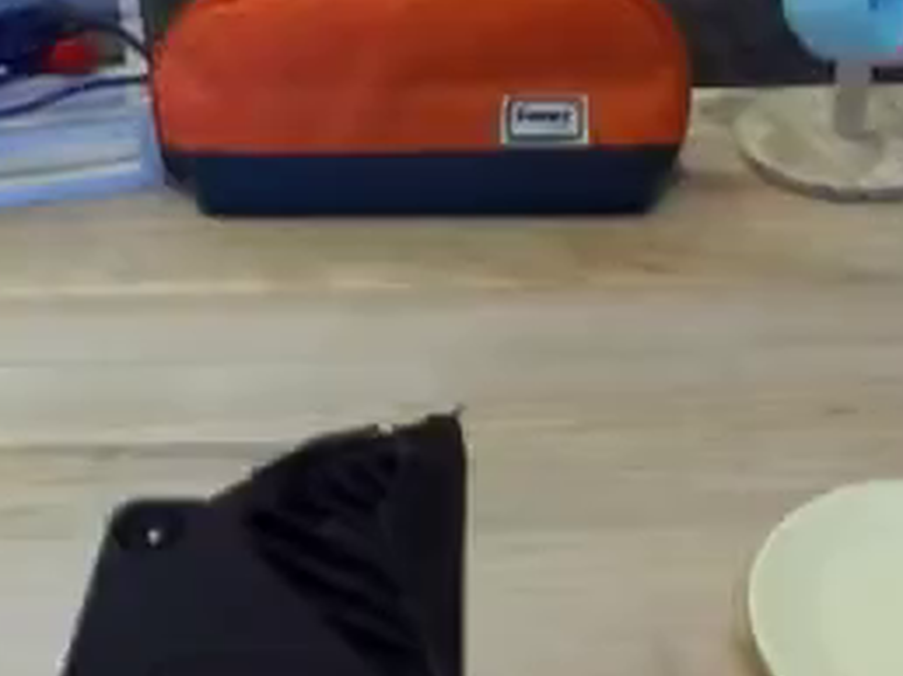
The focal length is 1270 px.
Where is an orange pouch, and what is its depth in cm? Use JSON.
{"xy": [411, 89], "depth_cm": 53.7}
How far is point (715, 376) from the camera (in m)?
0.469
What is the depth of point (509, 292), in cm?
51.3
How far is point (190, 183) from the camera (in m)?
0.587
